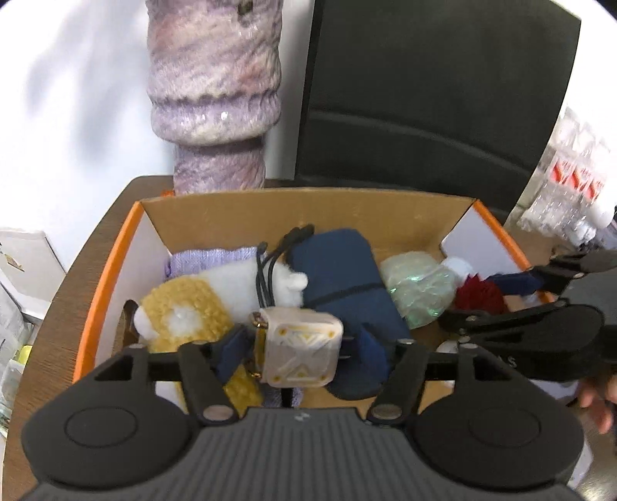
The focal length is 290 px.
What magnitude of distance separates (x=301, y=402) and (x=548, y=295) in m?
0.205

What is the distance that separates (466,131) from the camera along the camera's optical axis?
219mm

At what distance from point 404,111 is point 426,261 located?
12.9cm

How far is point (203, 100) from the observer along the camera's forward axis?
7.61 inches

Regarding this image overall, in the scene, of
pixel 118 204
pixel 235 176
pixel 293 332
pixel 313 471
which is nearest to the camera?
pixel 313 471

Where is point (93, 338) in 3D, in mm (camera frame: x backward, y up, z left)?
(-120, -43, 114)

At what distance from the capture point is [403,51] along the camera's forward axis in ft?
0.580

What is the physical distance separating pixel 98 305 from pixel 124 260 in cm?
4.4

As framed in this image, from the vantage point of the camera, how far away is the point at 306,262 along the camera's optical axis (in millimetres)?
222

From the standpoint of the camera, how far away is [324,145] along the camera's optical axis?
237mm

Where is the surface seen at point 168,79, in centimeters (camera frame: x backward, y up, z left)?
(-18.0, 14.3, 10.9)

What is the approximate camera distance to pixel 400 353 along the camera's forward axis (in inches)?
3.91

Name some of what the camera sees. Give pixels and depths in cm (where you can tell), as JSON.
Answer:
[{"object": "navy pouch", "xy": [339, 278], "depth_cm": 21.0}, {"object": "yellow-and-white plush toy", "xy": [201, 305], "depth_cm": 15.6}, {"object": "orange-rimmed cardboard box", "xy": [309, 208], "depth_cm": 23.4}, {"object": "black cable", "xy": [278, 254]}, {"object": "cream cube-shaped trinket", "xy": [299, 347], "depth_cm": 14.3}]

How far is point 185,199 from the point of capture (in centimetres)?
20.6

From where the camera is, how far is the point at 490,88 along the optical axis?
18.5 cm

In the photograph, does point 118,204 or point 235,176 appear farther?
point 118,204

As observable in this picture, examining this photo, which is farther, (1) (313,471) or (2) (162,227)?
(2) (162,227)

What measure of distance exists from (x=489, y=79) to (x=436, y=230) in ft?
0.540
